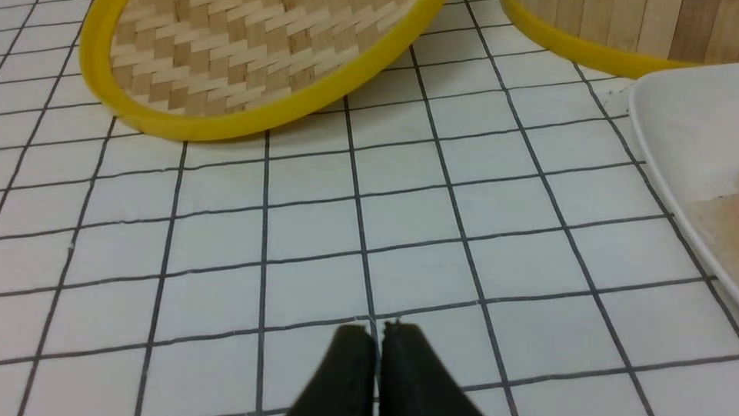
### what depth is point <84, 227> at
Approximately 34.0 cm.

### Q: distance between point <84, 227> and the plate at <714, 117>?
That's roughly 32.3 cm.

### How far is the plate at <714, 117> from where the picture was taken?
The depth is 36.2 cm.

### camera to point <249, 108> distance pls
Its depth is about 38.6 cm.

